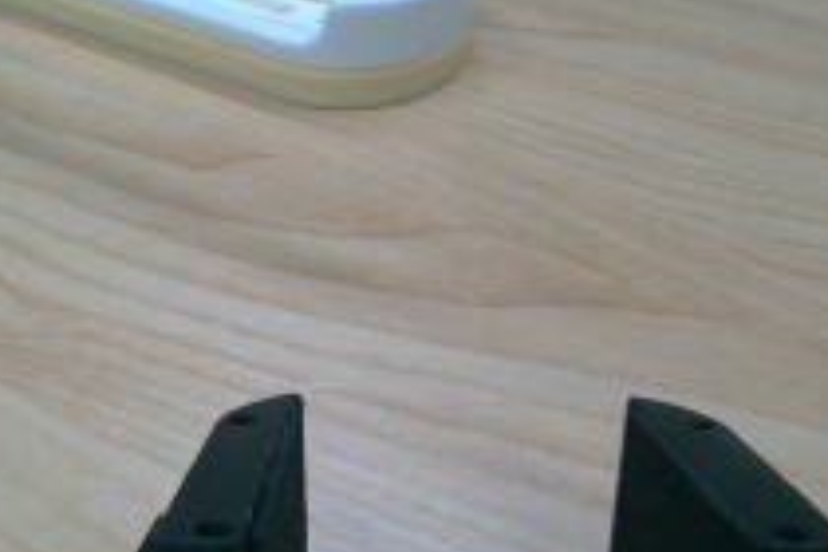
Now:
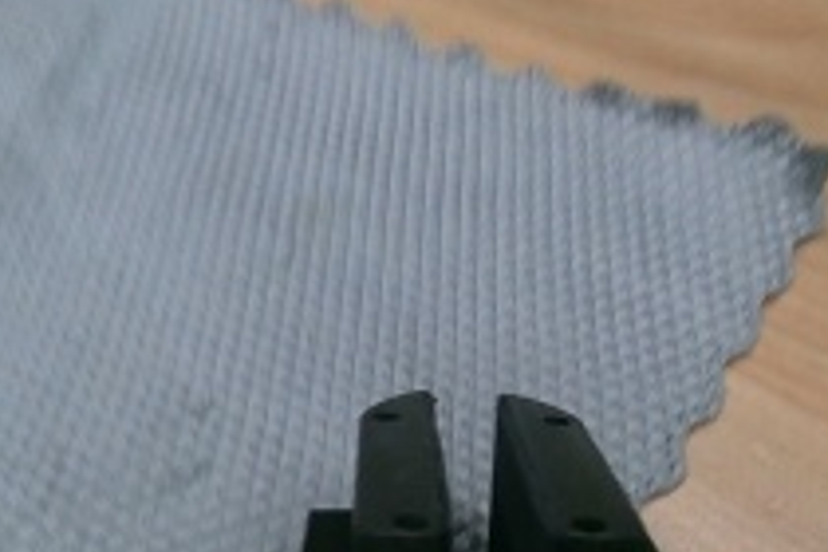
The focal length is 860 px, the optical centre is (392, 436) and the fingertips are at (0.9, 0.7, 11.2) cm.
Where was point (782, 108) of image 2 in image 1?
[394, 300]
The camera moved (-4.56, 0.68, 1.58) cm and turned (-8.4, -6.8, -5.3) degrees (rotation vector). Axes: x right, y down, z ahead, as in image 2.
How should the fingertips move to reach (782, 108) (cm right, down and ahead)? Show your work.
In image 1: (394, 300)
Lens distortion: small
Without the rotation = (394, 300) rotated by (8.4, 6.8, 5.3) degrees = (518, 171)
Disparity in x = 518 - 782 = -264 px
Pixels from centre = 518 - 392 = 126 px
Depth = (focal length * move right - pixels from centre * move ahead) / disparity = (860 * (-4.56) - 126 * 1.58) / (-264) = (-3921.6 - 199.08) / (-264) = -4120.68 / (-264) = 15.6 cm
Right of the camera = (x - centre x) * depth / focal length = (782 - 392) * 15.6 / 860 = 7.1 cm
Down from the camera = (y - centre y) * depth / focal length = (108 - 436) * 15.6 / 860 = -5.9 cm
Offset = (right, down, depth) - fingertips = (7.1, -5.9, 15.6) - (0.9, 0.7, 11.2) = (6.2, -6.6, 4.4) cm
Would closing now pinch that exact spot? no
